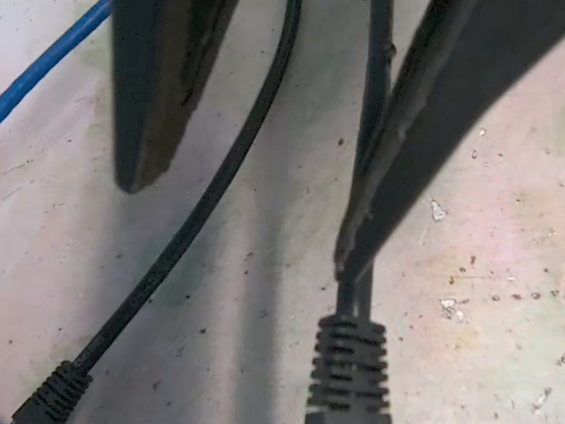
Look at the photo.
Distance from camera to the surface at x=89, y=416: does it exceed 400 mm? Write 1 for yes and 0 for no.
0
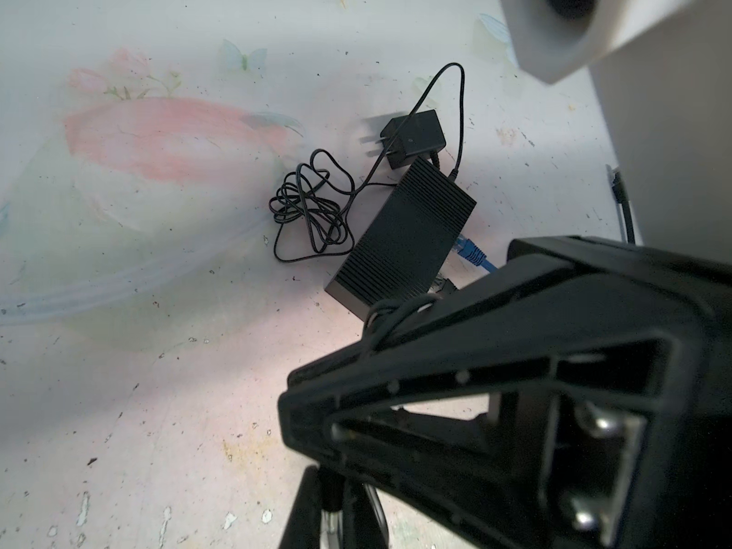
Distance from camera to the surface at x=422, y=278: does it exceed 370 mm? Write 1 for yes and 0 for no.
0
